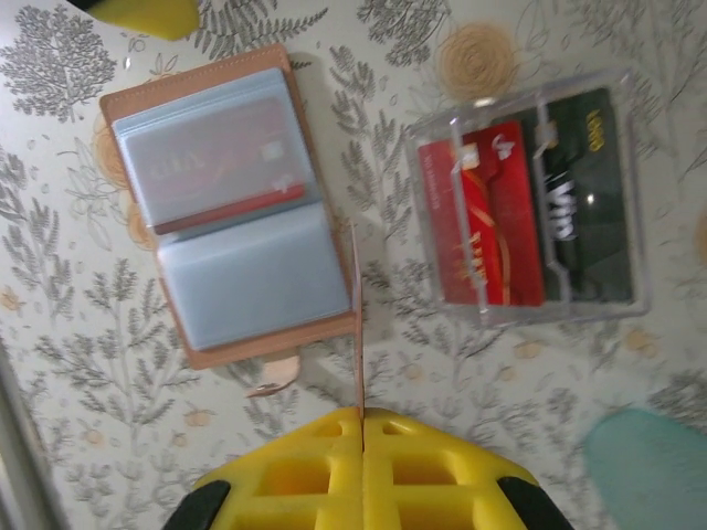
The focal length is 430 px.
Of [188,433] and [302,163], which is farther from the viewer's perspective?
[188,433]

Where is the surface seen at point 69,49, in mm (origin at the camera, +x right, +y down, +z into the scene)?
(-156, -117, 231)

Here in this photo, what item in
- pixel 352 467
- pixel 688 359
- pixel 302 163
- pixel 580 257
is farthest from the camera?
pixel 688 359

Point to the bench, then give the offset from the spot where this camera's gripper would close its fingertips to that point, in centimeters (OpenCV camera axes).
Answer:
(65, 364), offset (-17.9, 2.6, 16.7)

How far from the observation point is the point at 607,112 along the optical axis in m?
0.172

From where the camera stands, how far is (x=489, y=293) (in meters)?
0.214

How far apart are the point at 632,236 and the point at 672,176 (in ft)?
0.291

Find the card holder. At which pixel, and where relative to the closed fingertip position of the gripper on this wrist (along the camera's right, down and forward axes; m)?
(232, 210), offset (-0.068, -0.065, 0.138)

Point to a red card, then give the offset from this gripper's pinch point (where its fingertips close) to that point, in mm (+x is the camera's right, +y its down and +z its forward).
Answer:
(214, 165), offset (-76, -88, 135)

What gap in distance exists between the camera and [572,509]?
266 mm

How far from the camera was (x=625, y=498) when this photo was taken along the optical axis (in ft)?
0.757

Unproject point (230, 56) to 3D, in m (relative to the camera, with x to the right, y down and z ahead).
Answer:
(-0.068, -0.111, 0.229)

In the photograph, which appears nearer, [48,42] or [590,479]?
[48,42]

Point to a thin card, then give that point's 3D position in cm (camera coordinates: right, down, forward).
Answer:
(357, 321), at (0.0, 3.2, 24.3)

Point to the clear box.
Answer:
(642, 222)

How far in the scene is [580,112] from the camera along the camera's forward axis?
0.585 ft

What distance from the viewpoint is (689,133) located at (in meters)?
0.229

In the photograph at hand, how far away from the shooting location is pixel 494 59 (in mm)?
226

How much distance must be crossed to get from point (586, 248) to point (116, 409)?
0.278 m

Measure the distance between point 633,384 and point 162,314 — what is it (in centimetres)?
28.1

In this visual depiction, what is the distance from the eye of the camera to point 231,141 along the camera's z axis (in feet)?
0.741

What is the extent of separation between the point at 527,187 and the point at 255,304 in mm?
151

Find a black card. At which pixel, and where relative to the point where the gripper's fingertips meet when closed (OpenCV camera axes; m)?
[586,210], offset (0.099, -0.059, 0.093)
